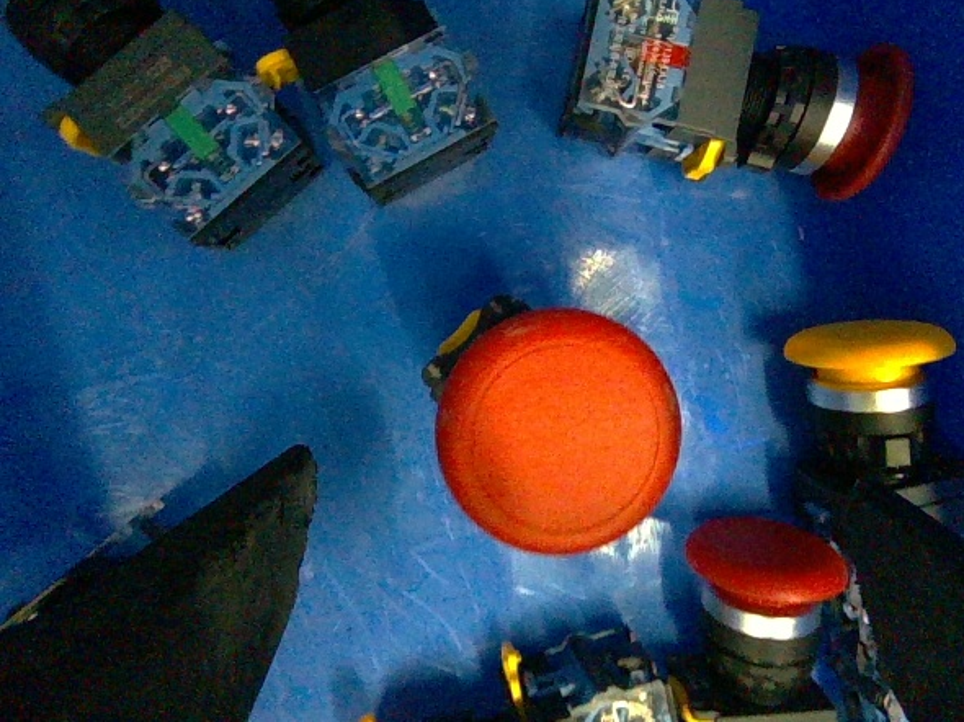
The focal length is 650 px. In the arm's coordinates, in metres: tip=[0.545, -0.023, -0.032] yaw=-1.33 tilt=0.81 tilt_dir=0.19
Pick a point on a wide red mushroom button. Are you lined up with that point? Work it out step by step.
Wide red mushroom button: pixel (557, 428)
Where the gripper would land if lowered vertically: (579, 474)
Gap right in the image ≈ -0.004 m
Gap up in the image ≈ 0.006 m
Image right, in the arm's axes = (cos(yaw), sin(yaw)) = (cos(-1.33), sin(-1.33)) = (0.238, -0.971)
Image up, in the arm's axes = (-sin(yaw), cos(yaw)) = (0.971, 0.238)
Move = gap right × image right + gap up × image up = -0.004 × (0.238, -0.971) + 0.006 × (0.971, 0.238) = (0.005, 0.005) m
New position = tip + move = (0.545, -0.023) + (0.005, 0.005) = (0.550, -0.018) m
Length of the move = √(0.005² + 0.005²) = 0.007 m
Lined up (within 0.02 m)? 0.007 < 0.02, so yes
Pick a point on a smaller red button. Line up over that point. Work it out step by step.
Smaller red button: pixel (765, 567)
Where the gripper would land if lowered vertically: (579, 474)
Gap right in the image ≈ 0.053 m
Gap up in the image ≈ -0.016 m
Image right, in the arm's axes = (cos(yaw), sin(yaw)) = (cos(-1.33), sin(-1.33)) = (0.238, -0.971)
Image up, in the arm's axes = (-sin(yaw), cos(yaw)) = (0.971, 0.238)
Move = gap right × image right + gap up × image up = 0.053 × (0.238, -0.971) + (-0.016) × (0.971, 0.238) = (-0.003, -0.055) m
New position = tip + move = (0.545, -0.023) + (-0.003, -0.055) = (0.542, -0.078) m
Length of the move = √((-0.003)² + (-0.055)²) = 0.055 m
Lined up before moving (within 0.02 m)? 0.055 ≥ 0.02, so no
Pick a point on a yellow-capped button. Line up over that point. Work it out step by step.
Yellow-capped button: pixel (868, 355)
Where the gripper would land if lowered vertically: (579, 474)
Gap right in the image ≈ 0.075 m
Gap up in the image ≈ 0.032 m
Image right, in the arm's axes = (cos(yaw), sin(yaw)) = (cos(-1.33), sin(-1.33)) = (0.238, -0.971)
Image up, in the arm's axes = (-sin(yaw), cos(yaw)) = (0.971, 0.238)
Move = gap right × image right + gap up × image up = 0.075 × (0.238, -0.971) + 0.032 × (0.971, 0.238) = (0.049, -0.065) m
New position = tip + move = (0.545, -0.023) + (0.049, -0.065) = (0.594, -0.088) m
Length of the move = √(0.049² + (-0.065)²) = 0.081 m
Lined up before moving (within 0.02 m)? 0.081 ≥ 0.02, so no
